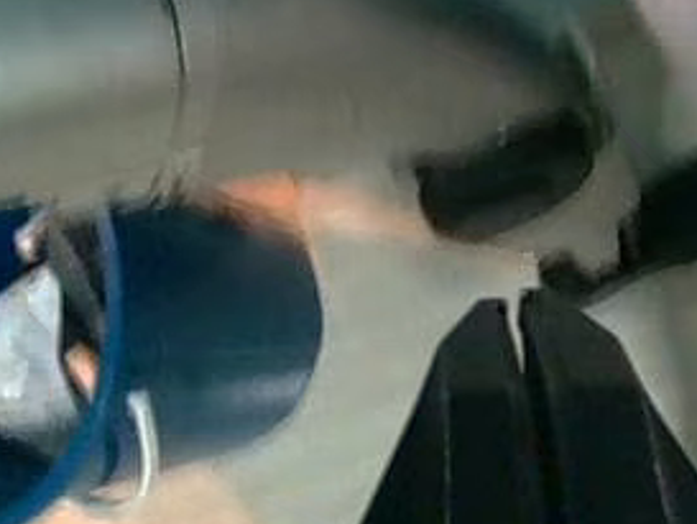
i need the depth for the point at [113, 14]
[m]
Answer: 0.273 m
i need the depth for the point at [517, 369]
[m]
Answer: 0.088 m
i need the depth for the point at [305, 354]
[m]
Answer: 0.735 m
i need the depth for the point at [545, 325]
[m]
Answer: 0.093 m
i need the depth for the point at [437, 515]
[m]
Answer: 0.076 m
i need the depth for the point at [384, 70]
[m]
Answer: 0.334 m
